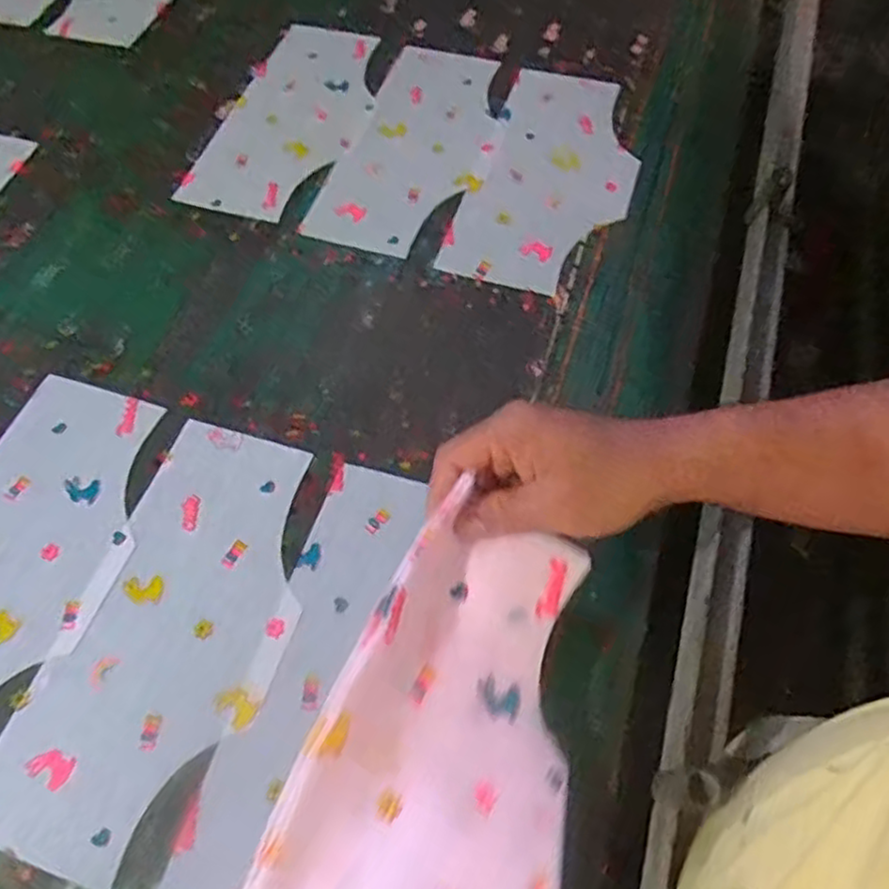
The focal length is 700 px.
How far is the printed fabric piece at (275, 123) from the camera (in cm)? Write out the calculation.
Edges: (353, 33), (232, 215)
Actual size ~ 23.3 cm
Size in pixels = sqrt((353 - 232)**2 + (215 - 33)**2) = 219 px
Depth = focal length * actual size / size in pixels = 700 * 23.3 / 219 = 74.5 cm
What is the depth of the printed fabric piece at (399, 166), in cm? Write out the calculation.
Edges: (474, 57), (361, 251)
Actual size ~ 23.0 cm
Size in pixels = sqrt((474 - 361)**2 + (251 - 57)**2) = 225 px
Depth = focal length * actual size / size in pixels = 700 * 23.0 / 225 = 71.6 cm
